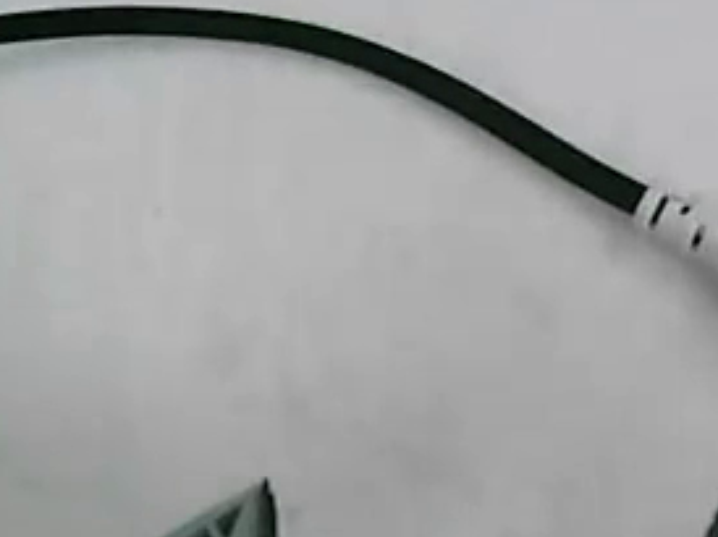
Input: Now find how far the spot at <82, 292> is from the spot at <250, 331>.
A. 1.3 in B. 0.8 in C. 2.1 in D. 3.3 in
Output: A
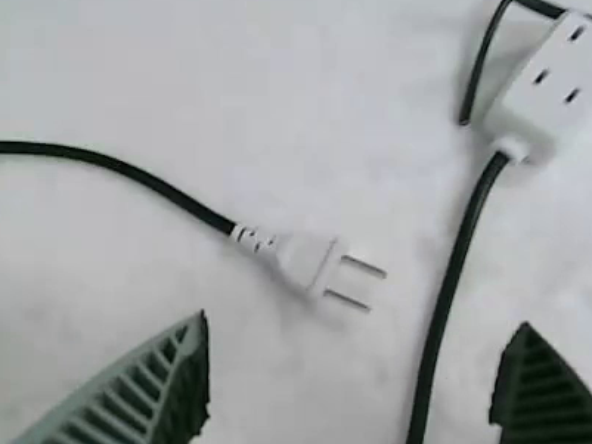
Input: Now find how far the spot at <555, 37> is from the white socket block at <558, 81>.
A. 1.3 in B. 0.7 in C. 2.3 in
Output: B
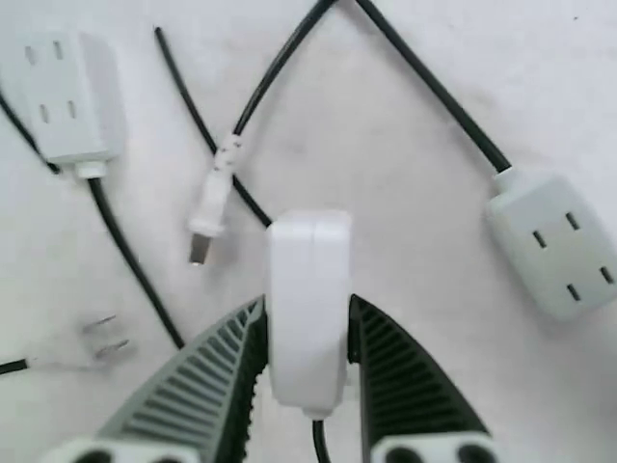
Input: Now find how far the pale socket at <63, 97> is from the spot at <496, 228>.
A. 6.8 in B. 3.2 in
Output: A
